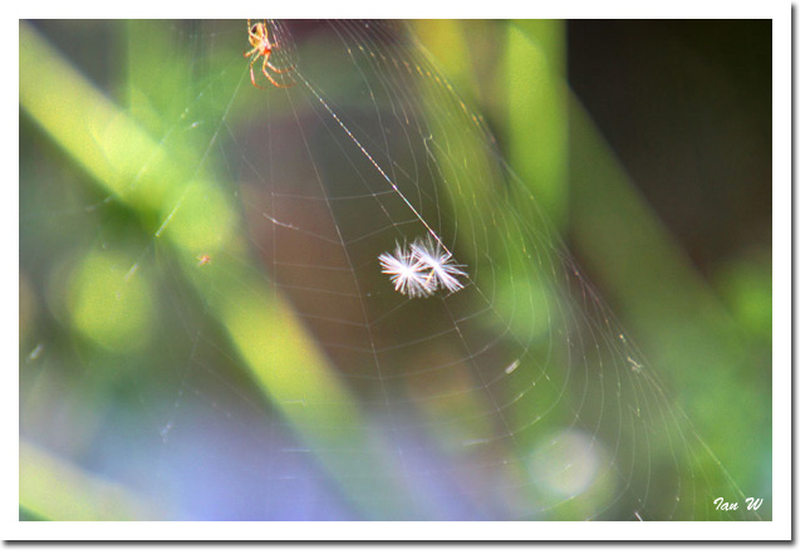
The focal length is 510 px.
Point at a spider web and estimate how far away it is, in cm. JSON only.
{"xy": [317, 308], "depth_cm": 10.0}
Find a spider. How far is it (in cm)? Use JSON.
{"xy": [263, 52], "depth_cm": 9.6}
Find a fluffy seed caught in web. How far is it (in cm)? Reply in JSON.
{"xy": [422, 269], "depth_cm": 9.8}
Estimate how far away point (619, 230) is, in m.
0.102
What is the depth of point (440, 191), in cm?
9.9
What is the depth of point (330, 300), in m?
0.100
